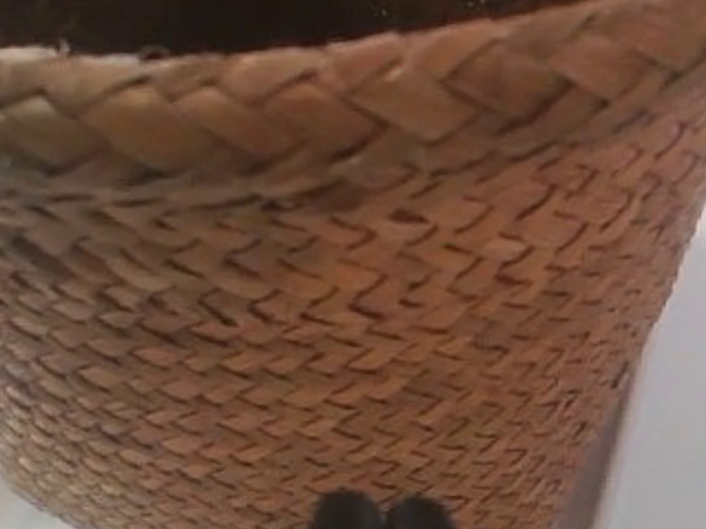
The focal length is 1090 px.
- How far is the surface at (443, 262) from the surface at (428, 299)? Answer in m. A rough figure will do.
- Approx. 0.01 m.
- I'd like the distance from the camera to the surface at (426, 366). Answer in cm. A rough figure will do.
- Approx. 19 cm.
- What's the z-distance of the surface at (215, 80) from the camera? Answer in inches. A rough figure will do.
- Approx. 5 in.
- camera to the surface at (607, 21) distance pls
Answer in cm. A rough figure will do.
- Approx. 12 cm.
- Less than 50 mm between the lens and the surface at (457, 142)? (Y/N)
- N.
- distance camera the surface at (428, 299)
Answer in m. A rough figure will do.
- Approx. 0.17 m.
